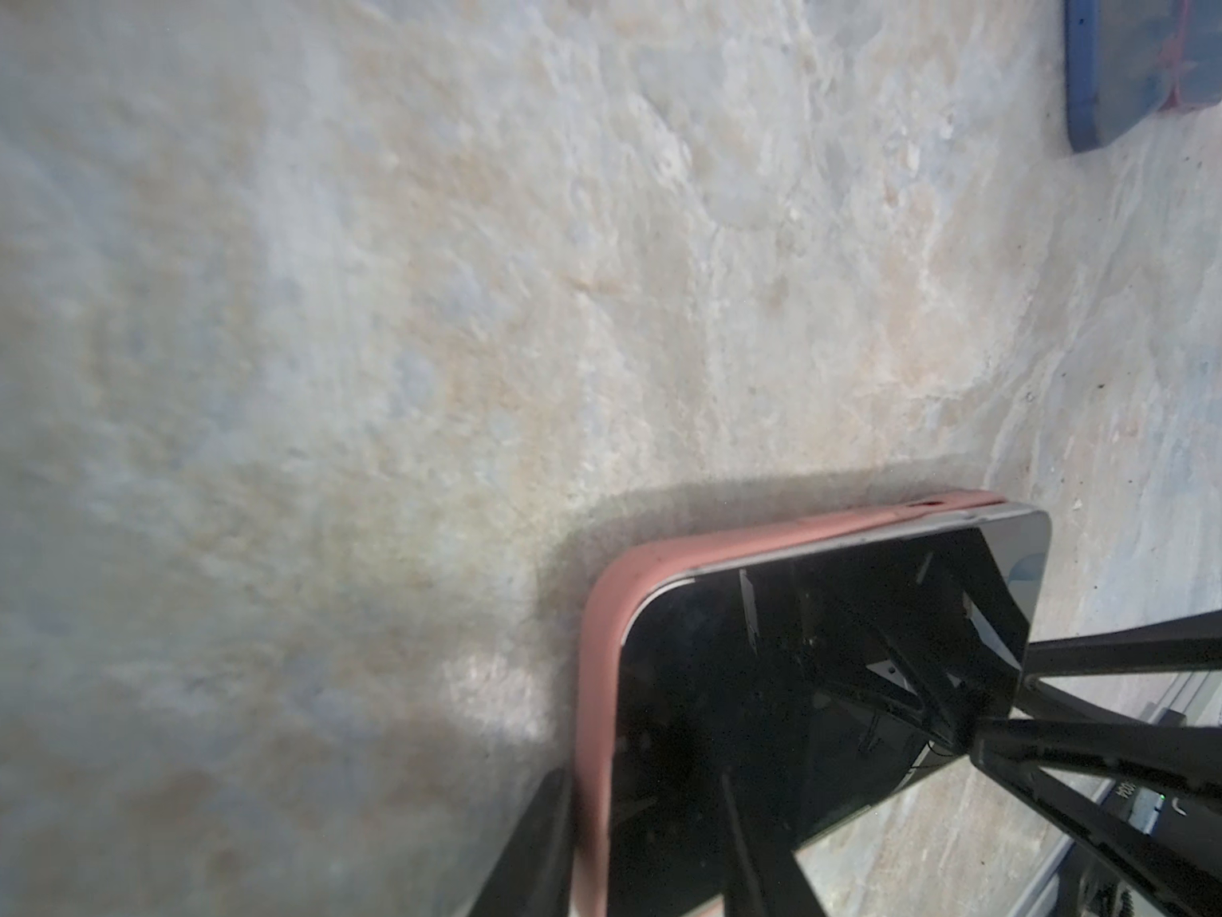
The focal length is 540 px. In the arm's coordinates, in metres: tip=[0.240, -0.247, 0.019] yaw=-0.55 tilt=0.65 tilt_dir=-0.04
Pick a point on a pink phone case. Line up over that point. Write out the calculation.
Pink phone case: pixel (595, 747)
Where the gripper would land: (642, 802)
Gap right in the image ~ -0.009 m
Gap up in the image ~ 0.013 m
Image right, in the arm's axes = (cos(yaw), sin(yaw)) = (cos(-0.55), sin(-0.55)) = (0.853, -0.523)
Image up, in the arm's axes = (-sin(yaw), cos(yaw)) = (0.523, 0.853)
Move = gap right * image right + gap up * image up = -0.009 * (0.853, -0.523) + 0.013 * (0.523, 0.853) = (-0.001, 0.016) m
Target = tip + move = (0.240, -0.247) + (-0.001, 0.016) = (0.239, -0.231) m
Distance to move = sqrt((-0.001)**2 + 0.016**2) = 0.016 m
Lined up before moving (within 0.02 m)? 0.016 < 0.02, so yes
